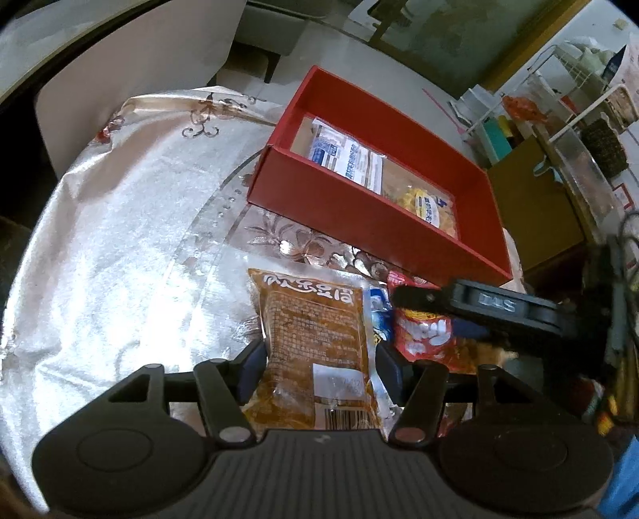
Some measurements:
Prompt: How far does the camera sit from the white-blue packet at (347, 158)? (Unit: cm) Tell me briefly.
Response: The white-blue packet at (347, 158) sits about 30.4 cm away.

Prompt: The brown snack packet at (315, 343) is how far from the camera? (Unit: cm) Tell me briefly.
Response: It's roughly 15.1 cm from the lens.

Prompt: What distance is the shiny patterned cloth at (120, 240) from the camera at? (Unit: cm) Tell me briefly.
Response: It's roughly 19.0 cm from the lens.

Prompt: Calculate the distance from the shiny patterned cloth at (120, 240) to the brown carton at (531, 208). (Unit: cm) Tell me briefly.
Response: 92.0 cm or so.

Prompt: Which is farther from the spot the photo was taken from, pixel (182, 369) or the red box at (359, 216)? Tell me briefly.
Response: The red box at (359, 216) is deeper.

